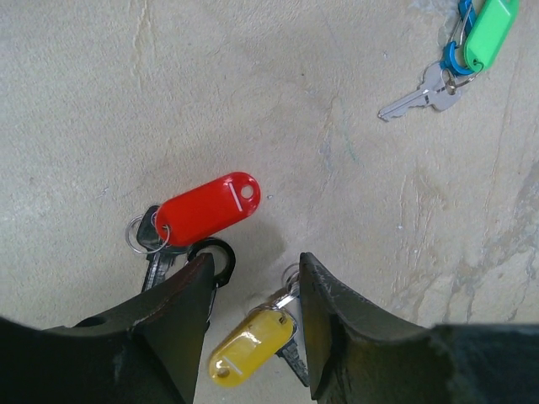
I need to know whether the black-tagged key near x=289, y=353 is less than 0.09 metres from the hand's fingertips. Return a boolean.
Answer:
True
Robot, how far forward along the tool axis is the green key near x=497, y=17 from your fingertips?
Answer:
0.106 metres.
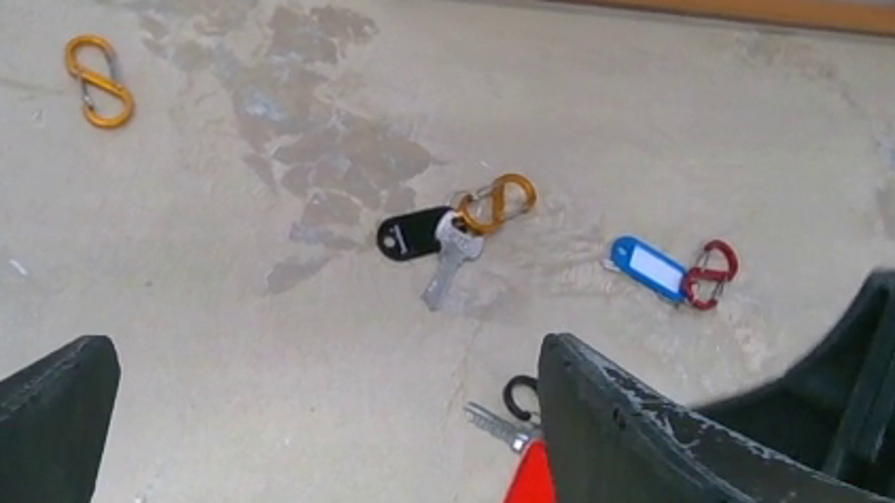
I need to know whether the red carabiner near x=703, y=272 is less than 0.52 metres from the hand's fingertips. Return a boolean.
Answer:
True
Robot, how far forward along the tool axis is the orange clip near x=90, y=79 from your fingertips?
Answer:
0.229 metres.
